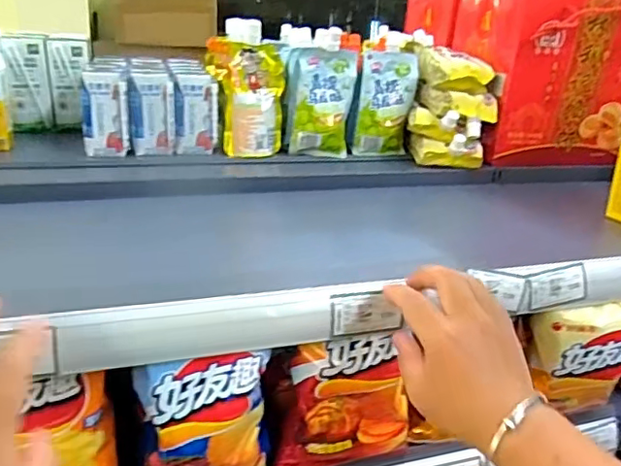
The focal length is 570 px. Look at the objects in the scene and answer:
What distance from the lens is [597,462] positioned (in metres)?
0.327

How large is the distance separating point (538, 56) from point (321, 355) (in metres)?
0.556

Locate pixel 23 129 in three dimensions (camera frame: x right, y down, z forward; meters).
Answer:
(-0.416, -0.150, 0.830)

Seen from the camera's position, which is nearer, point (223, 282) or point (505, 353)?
point (505, 353)

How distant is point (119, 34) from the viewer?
2283 millimetres

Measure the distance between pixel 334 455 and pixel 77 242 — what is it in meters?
0.514

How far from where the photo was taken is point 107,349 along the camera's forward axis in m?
0.402

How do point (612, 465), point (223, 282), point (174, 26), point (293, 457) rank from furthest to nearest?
point (174, 26) > point (223, 282) > point (293, 457) > point (612, 465)

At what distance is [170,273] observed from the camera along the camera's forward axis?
871mm

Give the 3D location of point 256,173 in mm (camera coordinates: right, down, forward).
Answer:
(-74, -82, 785)

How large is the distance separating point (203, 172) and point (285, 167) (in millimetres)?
114

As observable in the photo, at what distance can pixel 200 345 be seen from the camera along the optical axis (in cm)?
43.2

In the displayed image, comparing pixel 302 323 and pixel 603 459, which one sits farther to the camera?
pixel 302 323

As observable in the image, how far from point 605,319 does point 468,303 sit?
0.232 m

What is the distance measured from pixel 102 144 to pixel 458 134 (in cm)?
46.3

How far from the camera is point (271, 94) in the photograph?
76.6 cm

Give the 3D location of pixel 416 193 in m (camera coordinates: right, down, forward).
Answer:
(0.153, -0.057, 0.823)

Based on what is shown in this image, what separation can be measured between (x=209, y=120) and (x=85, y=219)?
23.9 cm

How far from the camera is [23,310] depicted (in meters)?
0.809

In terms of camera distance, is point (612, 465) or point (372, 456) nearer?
point (612, 465)

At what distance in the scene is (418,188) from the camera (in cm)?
82.3

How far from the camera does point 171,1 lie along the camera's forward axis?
7.241 ft

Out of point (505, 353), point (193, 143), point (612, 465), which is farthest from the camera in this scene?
point (193, 143)
